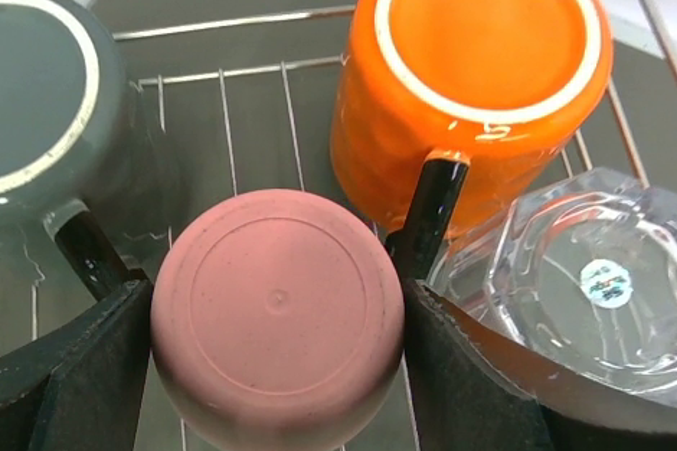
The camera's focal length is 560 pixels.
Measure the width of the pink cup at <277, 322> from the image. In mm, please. 59 mm
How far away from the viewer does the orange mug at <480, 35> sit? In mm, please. 177 mm
